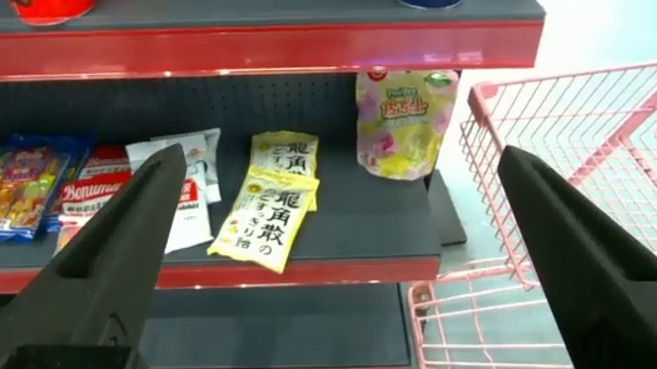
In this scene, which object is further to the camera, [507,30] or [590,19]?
[590,19]

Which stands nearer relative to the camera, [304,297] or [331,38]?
[331,38]

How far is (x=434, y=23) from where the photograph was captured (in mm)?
354

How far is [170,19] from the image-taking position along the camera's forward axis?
34.6cm

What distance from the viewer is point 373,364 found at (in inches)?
37.39

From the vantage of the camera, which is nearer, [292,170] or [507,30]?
[507,30]

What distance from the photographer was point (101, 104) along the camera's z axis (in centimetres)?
77.8

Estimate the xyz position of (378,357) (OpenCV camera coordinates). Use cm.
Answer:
(11.4, 39.5, 95.9)

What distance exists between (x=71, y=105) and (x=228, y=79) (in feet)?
1.032

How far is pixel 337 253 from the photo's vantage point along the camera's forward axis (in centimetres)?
68.2

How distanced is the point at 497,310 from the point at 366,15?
986 millimetres

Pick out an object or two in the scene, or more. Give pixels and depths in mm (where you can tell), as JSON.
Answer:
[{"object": "pink wire cart", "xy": [592, 79]}, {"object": "pale pouch", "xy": [407, 123], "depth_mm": 723}]

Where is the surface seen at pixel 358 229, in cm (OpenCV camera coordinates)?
(5.2, 7.7, 71.2)

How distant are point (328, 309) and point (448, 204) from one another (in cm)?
53.9

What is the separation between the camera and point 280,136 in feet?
2.702

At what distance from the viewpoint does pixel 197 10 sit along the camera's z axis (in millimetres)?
358

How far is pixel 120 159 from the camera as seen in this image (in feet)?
2.547

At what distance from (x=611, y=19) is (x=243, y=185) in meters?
2.570
